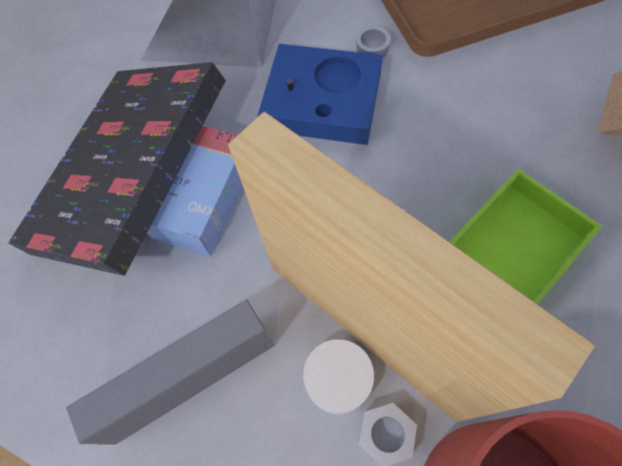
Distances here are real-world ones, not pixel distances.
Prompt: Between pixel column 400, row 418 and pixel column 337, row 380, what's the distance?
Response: 4.4 centimeters

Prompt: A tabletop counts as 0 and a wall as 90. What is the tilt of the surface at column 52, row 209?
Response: 21 degrees

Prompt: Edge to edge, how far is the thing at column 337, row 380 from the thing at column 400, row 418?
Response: 0.5 centimeters

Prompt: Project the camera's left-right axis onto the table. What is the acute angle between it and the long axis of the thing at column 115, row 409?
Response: 32 degrees

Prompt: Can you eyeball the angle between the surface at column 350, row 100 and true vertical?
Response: 90 degrees

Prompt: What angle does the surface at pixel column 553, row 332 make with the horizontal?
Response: 0 degrees

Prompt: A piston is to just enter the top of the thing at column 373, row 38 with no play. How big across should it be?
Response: 2.3 centimeters

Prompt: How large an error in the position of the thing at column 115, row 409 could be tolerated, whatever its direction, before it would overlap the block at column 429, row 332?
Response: 3.4 centimeters

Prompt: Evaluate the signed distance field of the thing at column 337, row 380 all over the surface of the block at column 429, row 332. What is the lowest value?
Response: 0.6 centimeters

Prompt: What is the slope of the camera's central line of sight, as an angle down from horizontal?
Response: 66 degrees

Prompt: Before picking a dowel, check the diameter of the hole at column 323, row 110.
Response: 1.3 centimeters

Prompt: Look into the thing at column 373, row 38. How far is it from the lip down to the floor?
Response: 0.9 centimeters

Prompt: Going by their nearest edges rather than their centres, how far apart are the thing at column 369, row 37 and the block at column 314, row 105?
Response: 1.1 centimeters

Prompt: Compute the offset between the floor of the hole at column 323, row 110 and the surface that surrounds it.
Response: 1.3 centimeters

